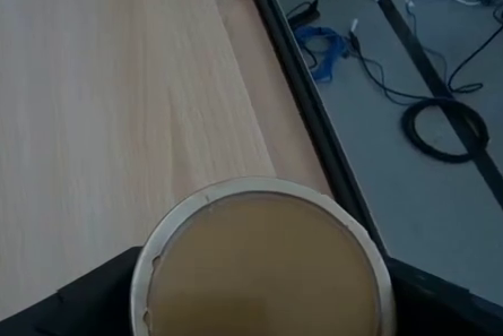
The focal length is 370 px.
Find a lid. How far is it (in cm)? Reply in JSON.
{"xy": [263, 291], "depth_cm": 8.5}
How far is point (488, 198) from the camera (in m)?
1.275
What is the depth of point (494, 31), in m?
1.578
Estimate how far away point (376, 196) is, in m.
1.249
